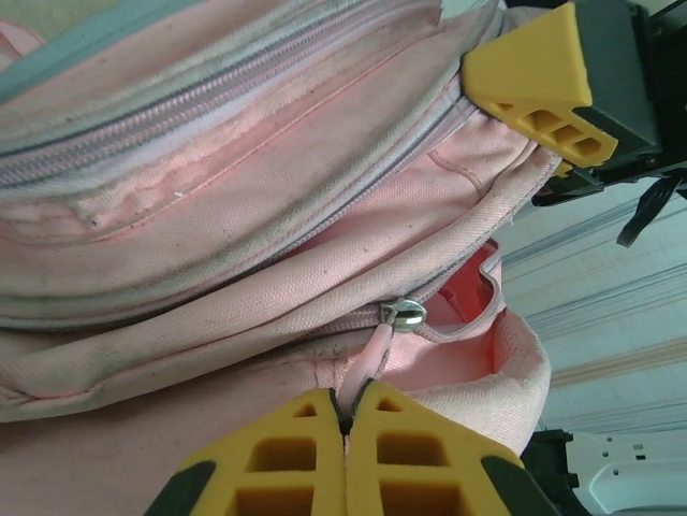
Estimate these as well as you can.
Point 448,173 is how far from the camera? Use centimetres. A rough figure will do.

14

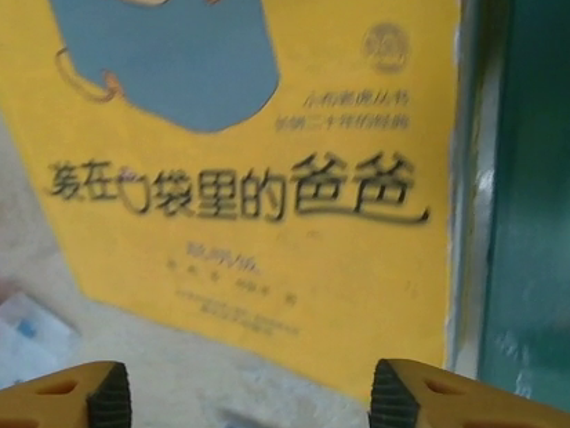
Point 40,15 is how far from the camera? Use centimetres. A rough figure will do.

14

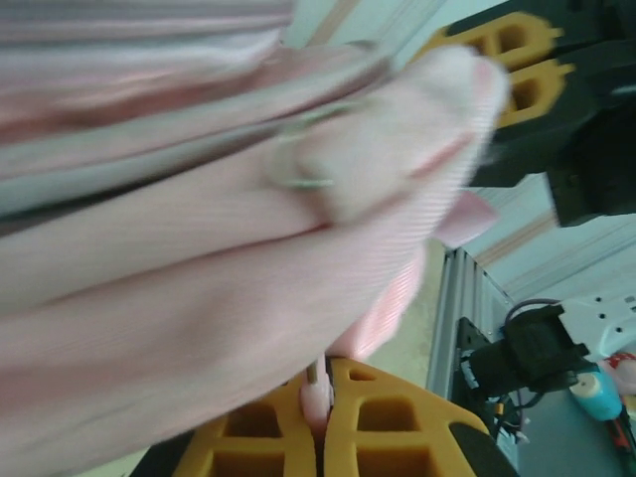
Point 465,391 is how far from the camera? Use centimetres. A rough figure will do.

49

